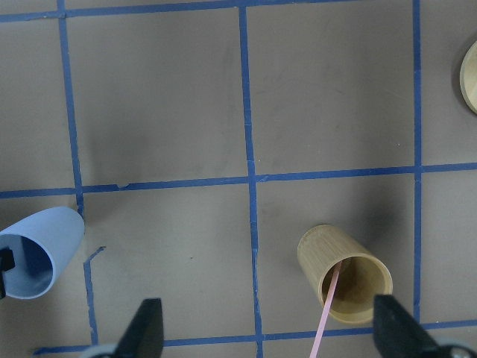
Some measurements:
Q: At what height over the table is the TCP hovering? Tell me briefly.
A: The tips are 33 cm up.
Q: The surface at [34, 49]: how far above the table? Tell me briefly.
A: Its height is 0 cm.
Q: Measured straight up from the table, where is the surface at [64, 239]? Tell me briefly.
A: It's 9 cm up.
